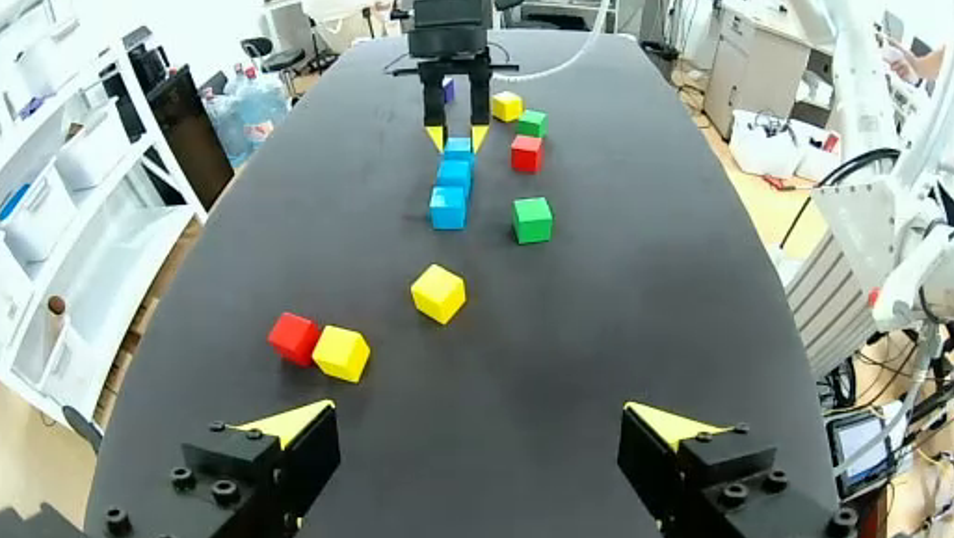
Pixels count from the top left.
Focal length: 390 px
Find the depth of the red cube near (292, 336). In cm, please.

Roughly 28.3cm.

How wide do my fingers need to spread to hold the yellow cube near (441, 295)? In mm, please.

Roughly 39mm.

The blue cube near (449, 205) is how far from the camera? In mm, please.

Roughly 370mm.

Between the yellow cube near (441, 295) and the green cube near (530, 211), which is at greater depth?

The green cube.

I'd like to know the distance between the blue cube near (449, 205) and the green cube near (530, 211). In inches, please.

Roughly 3.1in.

